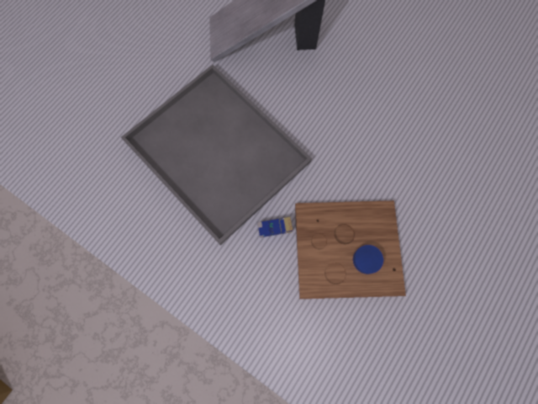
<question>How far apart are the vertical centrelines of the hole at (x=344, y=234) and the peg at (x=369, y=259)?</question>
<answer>2.2 inches.</answer>
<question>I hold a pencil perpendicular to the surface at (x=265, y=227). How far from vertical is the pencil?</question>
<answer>0°.</answer>
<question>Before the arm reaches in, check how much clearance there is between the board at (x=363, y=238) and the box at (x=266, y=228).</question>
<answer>0.3 inches.</answer>
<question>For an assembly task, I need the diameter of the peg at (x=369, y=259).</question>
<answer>1.8 inches.</answer>
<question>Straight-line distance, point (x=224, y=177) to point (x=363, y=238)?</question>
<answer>10.4 inches.</answer>
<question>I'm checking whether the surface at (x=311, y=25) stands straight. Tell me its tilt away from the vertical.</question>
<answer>0°.</answer>
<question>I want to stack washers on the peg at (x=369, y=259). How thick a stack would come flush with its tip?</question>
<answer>0.6 inches.</answer>
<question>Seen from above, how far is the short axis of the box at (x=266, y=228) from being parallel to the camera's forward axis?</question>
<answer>10°.</answer>
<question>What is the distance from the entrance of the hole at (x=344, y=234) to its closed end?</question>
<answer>0.3 inches.</answer>
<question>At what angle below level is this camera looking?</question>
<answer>75°.</answer>
